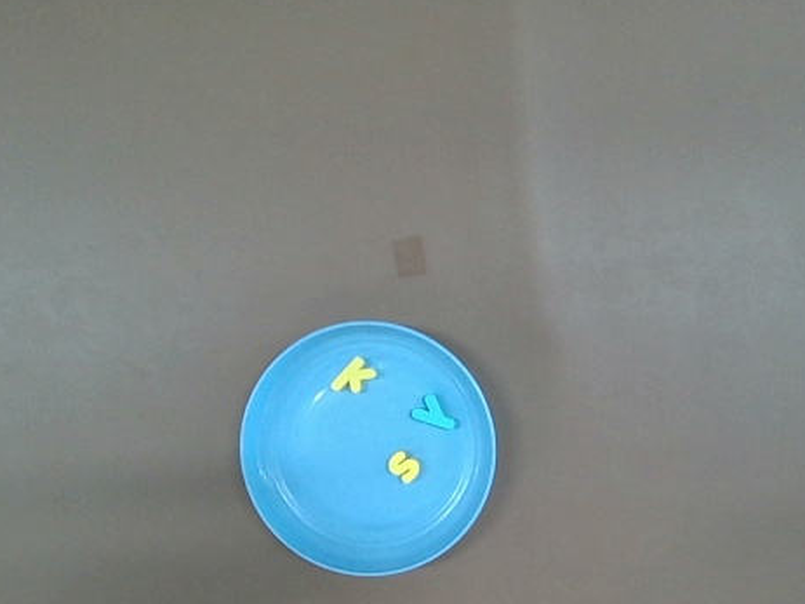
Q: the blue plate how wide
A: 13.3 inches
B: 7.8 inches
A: B
